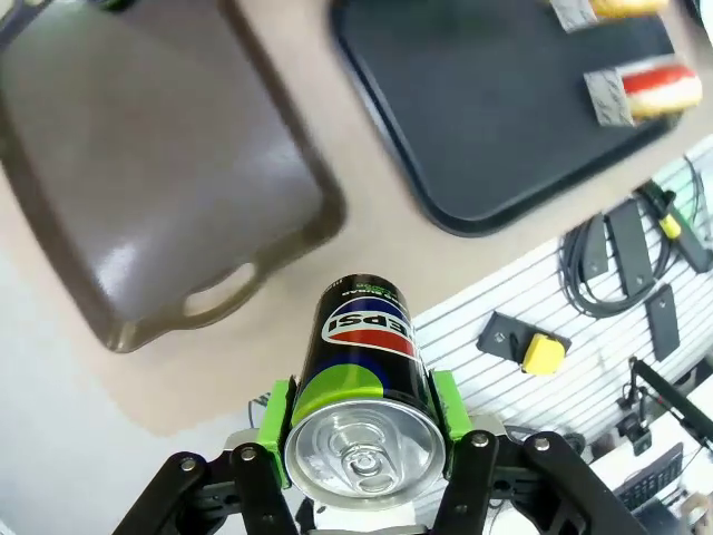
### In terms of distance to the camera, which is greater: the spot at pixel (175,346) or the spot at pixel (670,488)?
spot at pixel (670,488)

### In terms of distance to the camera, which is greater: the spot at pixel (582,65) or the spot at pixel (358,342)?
spot at pixel (582,65)

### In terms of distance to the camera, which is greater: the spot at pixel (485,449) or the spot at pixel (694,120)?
spot at pixel (694,120)

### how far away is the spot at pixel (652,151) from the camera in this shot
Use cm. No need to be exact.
34

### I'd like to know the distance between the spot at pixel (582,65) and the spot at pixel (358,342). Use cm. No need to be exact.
36

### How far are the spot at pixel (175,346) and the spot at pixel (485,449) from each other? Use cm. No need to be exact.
37

